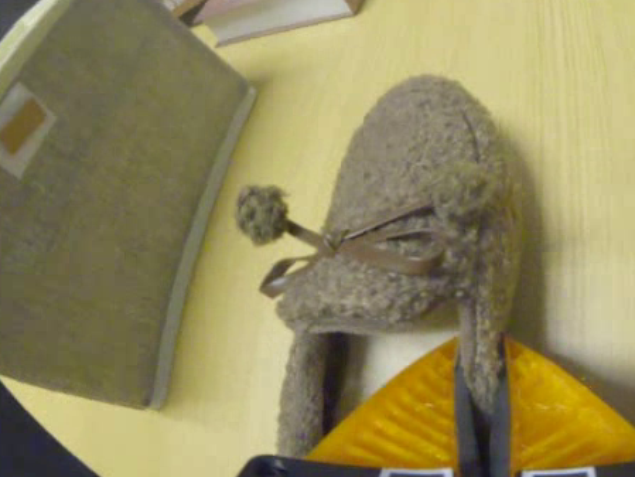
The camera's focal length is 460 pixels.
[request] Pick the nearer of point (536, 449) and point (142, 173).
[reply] The closer one is point (536, 449).
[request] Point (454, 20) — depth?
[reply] Roughly 27.8 cm.
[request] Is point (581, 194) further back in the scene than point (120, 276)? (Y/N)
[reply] N
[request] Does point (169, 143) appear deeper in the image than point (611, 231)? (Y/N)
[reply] Y
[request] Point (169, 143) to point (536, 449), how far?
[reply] They're about 28.1 cm apart.
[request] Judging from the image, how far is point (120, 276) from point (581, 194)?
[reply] About 26.3 cm.
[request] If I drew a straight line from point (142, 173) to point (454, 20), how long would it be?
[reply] About 24.0 cm.
